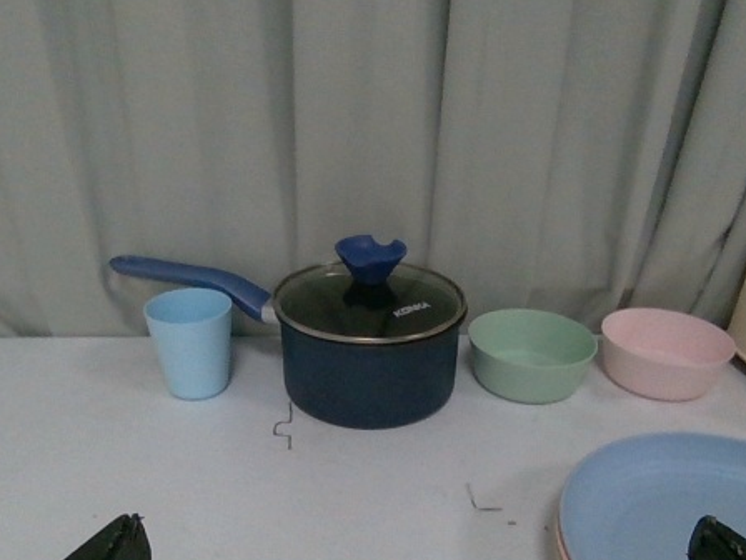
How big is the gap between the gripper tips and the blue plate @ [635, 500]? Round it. Approx. 43 centimetres
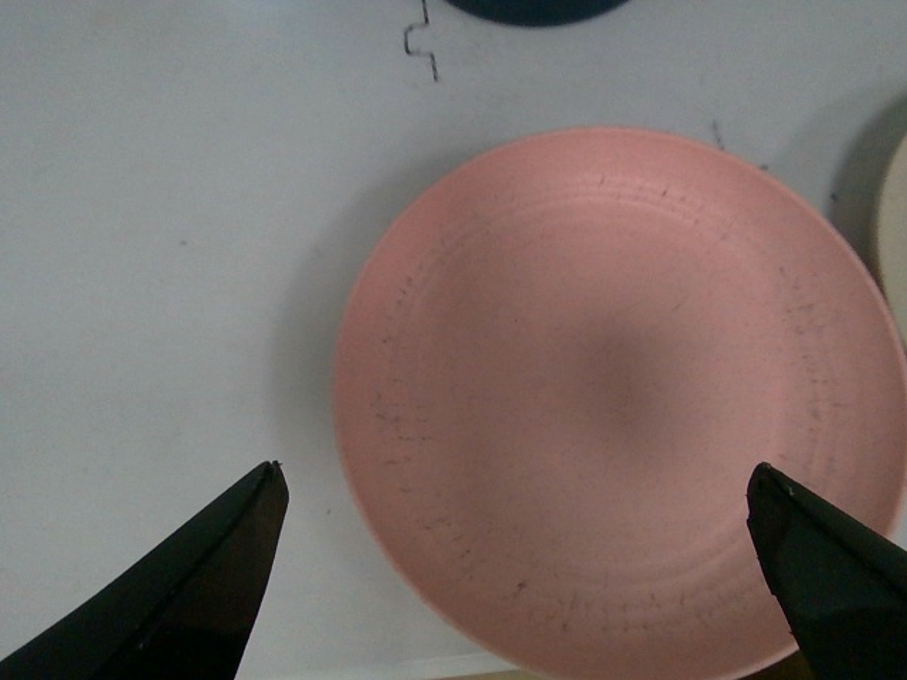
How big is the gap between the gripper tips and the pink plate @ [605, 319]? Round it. Approx. 17 centimetres
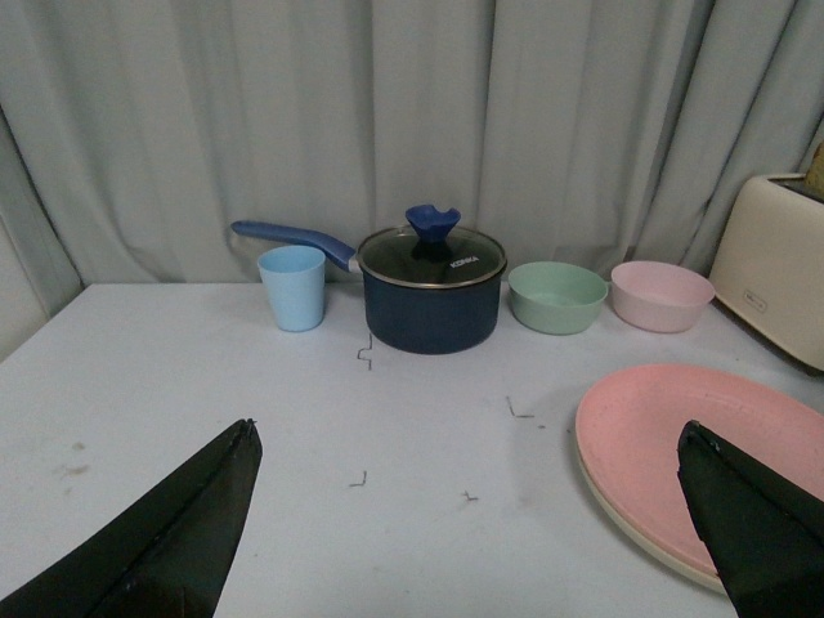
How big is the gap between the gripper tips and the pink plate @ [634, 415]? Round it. Approx. 42 centimetres
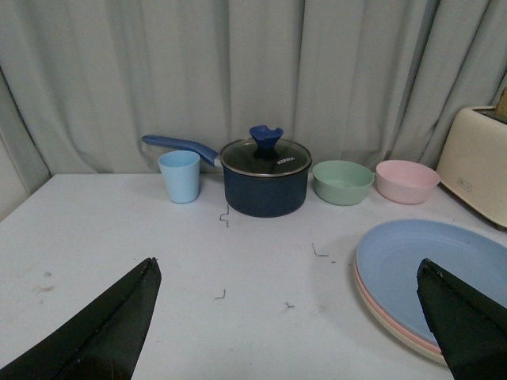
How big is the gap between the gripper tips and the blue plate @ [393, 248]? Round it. Approx. 43 centimetres
